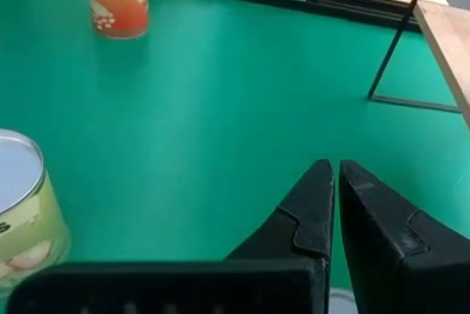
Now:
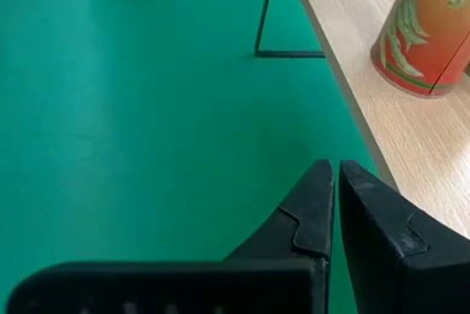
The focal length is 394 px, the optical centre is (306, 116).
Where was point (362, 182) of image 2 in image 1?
on the gripper
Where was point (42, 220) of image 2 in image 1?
[185, 219]
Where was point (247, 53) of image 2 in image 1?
[359, 96]
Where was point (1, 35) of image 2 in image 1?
[161, 55]
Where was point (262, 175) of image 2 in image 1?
hidden
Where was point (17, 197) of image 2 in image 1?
[166, 195]
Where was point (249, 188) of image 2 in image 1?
hidden
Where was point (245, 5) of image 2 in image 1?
[360, 51]
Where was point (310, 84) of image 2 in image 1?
[418, 133]
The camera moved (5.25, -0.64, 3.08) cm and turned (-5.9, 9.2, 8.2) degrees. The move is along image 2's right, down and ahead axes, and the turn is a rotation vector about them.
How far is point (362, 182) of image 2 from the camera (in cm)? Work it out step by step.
Match in image 1: it moves with the camera, so can't triangulate
Depth by eye: about 9.0 cm
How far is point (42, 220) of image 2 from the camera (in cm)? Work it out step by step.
Match in image 1: (185, 219)
Lens distortion: small
With the camera's turn undone = (185, 219) rotated by (5.9, -9.2, -8.2) degrees = (130, 203)
Disparity in x = 130 - 42 = 88 px
Pixels from centre = 130 - 306 = -176 px
Depth = (focal length * move right - pixels from centre * move ahead) / disparity = (394 * 5.25 - (-176) * 3.08) / 88 = (2068.5 - (-542.08)) / 88 = 2610.58 / 88 = 29.7 cm
